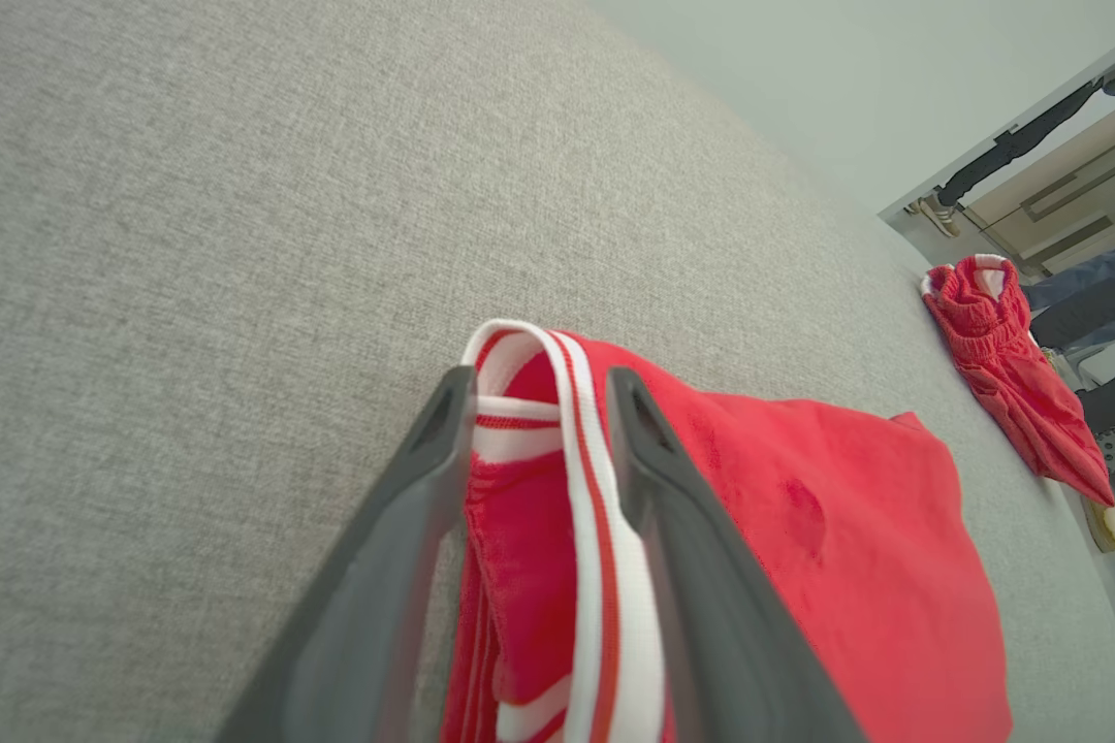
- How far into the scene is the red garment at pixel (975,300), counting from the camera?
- 0.347 meters
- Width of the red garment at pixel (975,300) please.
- 0.054 meters
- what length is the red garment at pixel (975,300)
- 0.174 meters
